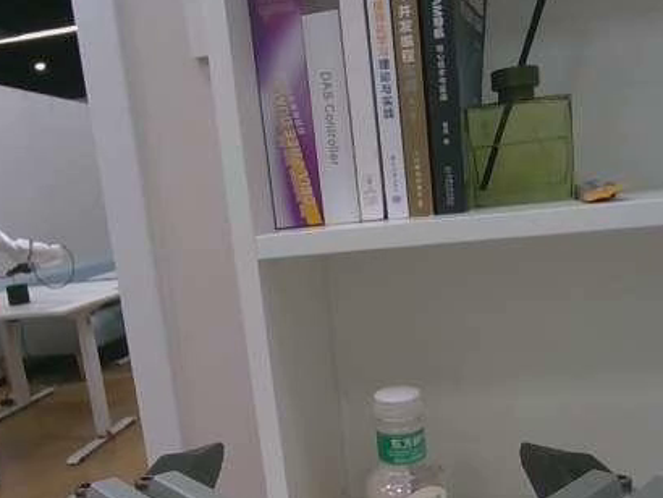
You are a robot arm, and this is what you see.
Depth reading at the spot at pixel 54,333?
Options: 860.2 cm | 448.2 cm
448.2 cm
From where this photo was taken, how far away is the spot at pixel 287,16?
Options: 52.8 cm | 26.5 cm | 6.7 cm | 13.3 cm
52.8 cm
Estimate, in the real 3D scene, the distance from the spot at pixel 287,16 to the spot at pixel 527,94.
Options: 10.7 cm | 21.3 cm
21.3 cm
